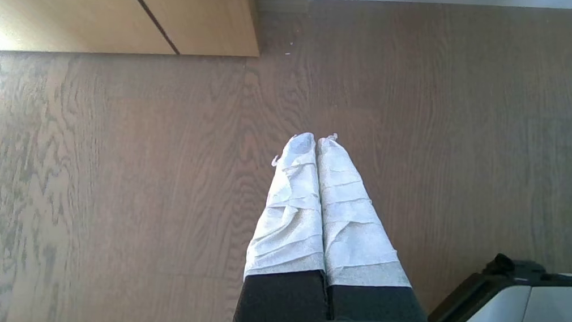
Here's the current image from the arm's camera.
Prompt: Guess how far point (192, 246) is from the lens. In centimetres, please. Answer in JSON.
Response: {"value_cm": 67.6}

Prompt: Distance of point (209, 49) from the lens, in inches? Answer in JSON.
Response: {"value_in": 27.1}

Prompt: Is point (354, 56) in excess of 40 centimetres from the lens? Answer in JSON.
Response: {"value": true}

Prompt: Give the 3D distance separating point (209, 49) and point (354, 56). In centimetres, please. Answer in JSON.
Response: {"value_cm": 28.1}

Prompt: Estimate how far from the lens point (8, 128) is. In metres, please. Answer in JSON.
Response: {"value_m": 0.713}

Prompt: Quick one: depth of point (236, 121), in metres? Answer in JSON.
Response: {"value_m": 0.715}

